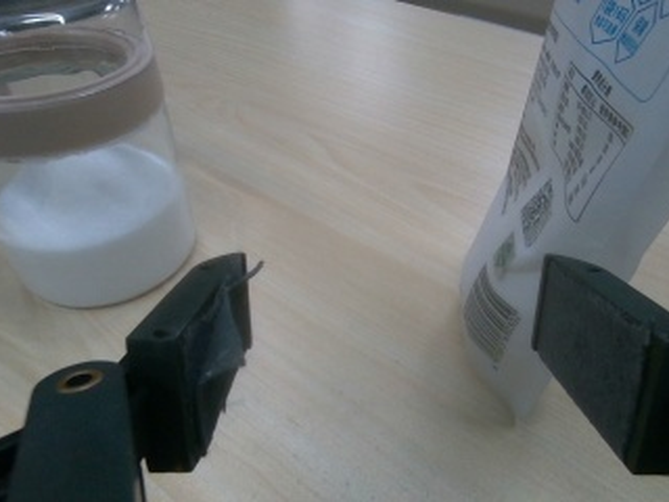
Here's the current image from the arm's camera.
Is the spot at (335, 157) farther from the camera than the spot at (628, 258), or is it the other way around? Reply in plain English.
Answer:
Of the spot at (335, 157) and the spot at (628, 258), the one with the larger depth is the spot at (335, 157).
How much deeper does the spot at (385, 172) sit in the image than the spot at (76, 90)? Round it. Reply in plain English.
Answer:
The distance from the camera to the spot at (385, 172) exceeds that to the spot at (76, 90) by 0.14 m.
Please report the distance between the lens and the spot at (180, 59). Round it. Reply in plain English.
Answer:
The camera depth at the spot at (180, 59) is 0.40 m.
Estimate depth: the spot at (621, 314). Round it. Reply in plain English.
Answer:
The distance from the camera to the spot at (621, 314) is 0.07 m.
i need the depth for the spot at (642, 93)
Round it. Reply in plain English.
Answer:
The depth of the spot at (642, 93) is 0.09 m.
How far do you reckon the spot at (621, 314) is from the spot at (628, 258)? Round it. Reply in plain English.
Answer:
The vector from the spot at (621, 314) to the spot at (628, 258) has a length of 0.04 m.
